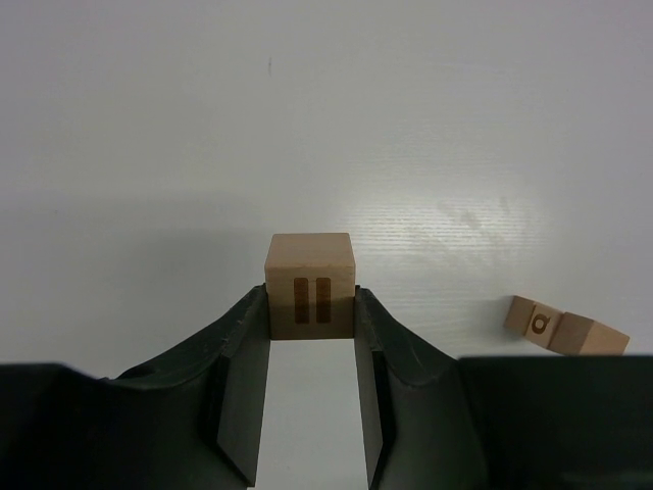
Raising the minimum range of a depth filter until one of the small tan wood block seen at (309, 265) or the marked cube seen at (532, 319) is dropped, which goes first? the small tan wood block
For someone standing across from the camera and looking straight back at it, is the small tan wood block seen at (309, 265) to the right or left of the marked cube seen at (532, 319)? right
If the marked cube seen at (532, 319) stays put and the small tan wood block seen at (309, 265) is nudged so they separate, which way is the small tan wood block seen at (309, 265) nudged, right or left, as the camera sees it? left
